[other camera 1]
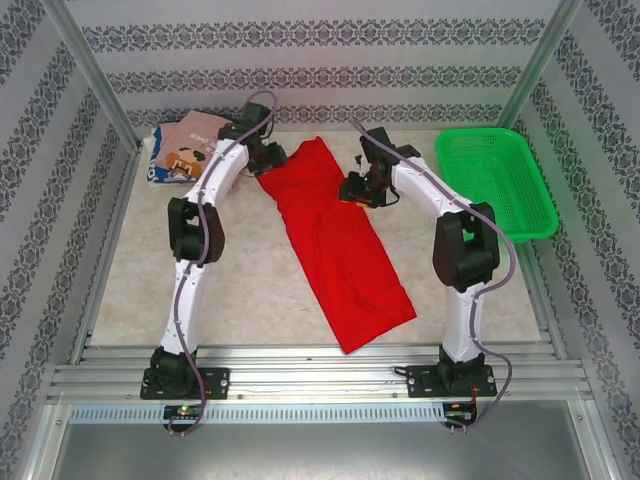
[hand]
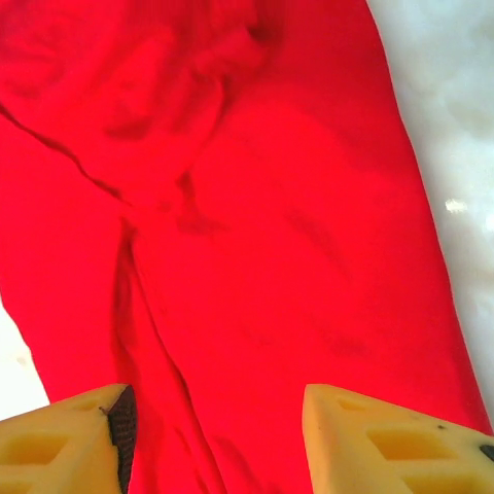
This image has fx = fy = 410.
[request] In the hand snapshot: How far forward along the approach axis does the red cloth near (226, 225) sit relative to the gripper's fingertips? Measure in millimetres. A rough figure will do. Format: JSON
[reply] {"estimate_mm": 99}
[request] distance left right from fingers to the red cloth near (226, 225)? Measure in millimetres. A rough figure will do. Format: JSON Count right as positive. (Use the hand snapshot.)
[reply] {"right_mm": 5}
